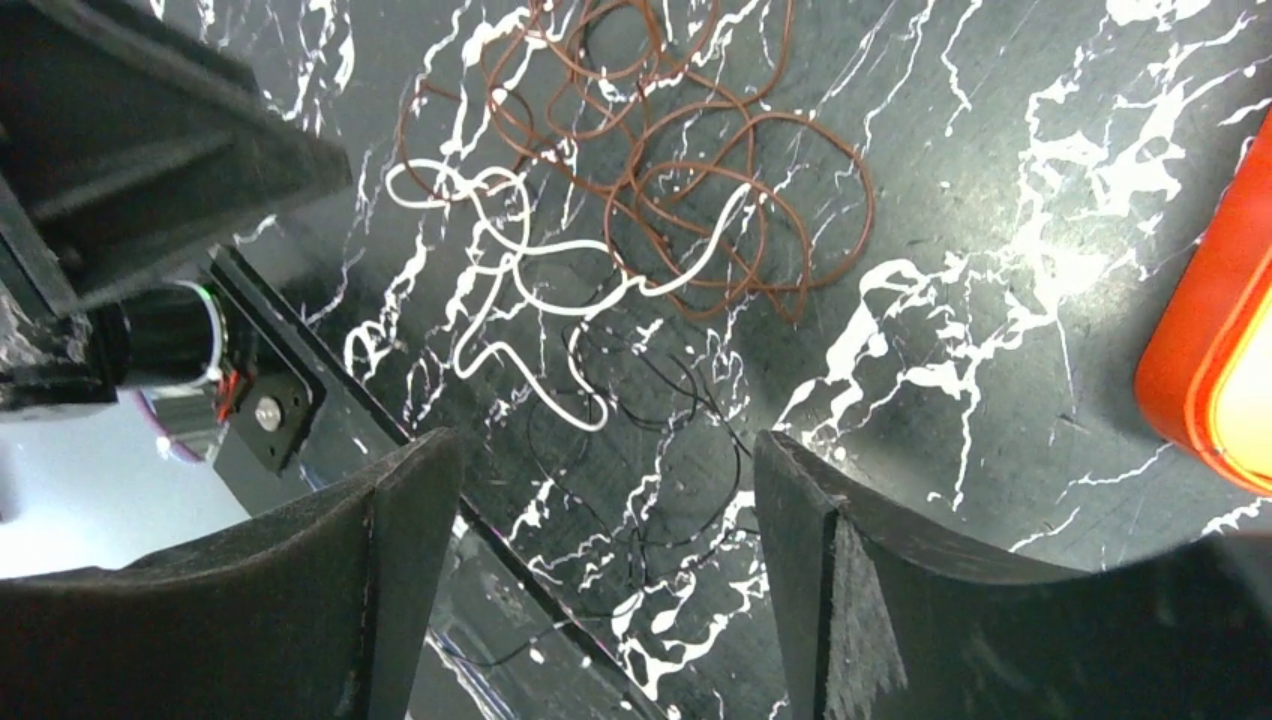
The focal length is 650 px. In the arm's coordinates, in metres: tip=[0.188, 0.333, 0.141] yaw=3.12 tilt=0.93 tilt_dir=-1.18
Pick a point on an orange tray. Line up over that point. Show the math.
Orange tray: at (1203, 375)
Where the gripper would land: (759, 397)
Error right in the image ≈ 0.126 m
Error up in the image ≈ 0.015 m
Image right, in the arm's axes = (cos(yaw), sin(yaw)) = (cos(3.12), sin(3.12)) = (-1.000, 0.022)
Image up, in the arm's axes = (-sin(yaw), cos(yaw)) = (-0.022, -1.000)
Move = error right * image right + error up * image up = 0.126 * (-1.000, 0.022) + 0.015 * (-0.022, -1.000) = (-0.126, -0.012) m
New position = tip + move = (0.188, 0.333) + (-0.126, -0.012) = (0.062, 0.321) m
Distance to move = sqrt((-0.126)^2 + (-0.012)^2) = 0.127 m
Lined up before moving (within 0.02 m)? 0.127 >= 0.02, so no
